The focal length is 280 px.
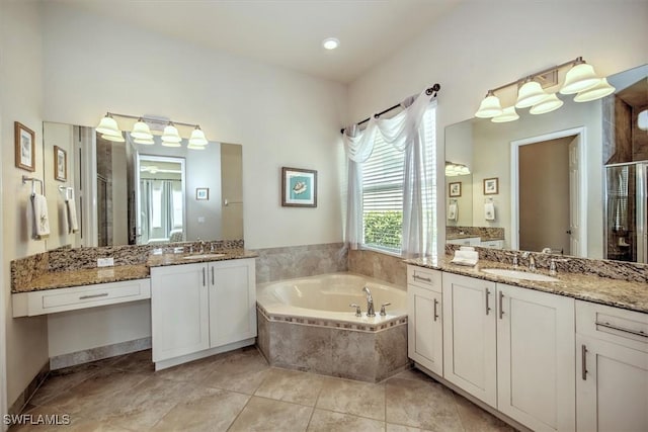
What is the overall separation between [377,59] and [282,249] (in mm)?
2384

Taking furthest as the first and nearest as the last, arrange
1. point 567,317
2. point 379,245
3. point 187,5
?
point 379,245, point 187,5, point 567,317

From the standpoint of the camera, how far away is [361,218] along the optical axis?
347cm

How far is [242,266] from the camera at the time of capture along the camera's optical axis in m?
2.55

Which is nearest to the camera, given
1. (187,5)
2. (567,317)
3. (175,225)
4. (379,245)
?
(567,317)

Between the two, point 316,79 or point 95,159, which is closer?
point 95,159

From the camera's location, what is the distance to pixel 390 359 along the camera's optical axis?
2.13 metres

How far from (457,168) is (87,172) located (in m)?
3.17

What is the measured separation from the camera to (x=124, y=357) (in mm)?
2479

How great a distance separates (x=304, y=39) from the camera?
270 centimetres

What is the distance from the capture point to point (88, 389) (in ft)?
6.68

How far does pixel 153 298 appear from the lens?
2.18 meters

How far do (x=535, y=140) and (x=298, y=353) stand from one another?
2.35 metres

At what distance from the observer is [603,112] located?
1578 millimetres

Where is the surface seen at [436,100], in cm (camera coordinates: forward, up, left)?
(251, 104, -102)

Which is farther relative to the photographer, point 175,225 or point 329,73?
point 329,73

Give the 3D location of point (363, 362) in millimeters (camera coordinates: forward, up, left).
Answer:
(2074, -1098, -299)

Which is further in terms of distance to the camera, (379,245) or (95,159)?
(379,245)

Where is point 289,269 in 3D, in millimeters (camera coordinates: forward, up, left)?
(3275, -634, 412)

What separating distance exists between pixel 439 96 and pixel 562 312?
192 centimetres

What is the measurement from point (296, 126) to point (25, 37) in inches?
88.4

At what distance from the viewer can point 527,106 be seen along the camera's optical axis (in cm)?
181

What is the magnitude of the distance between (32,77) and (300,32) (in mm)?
2106
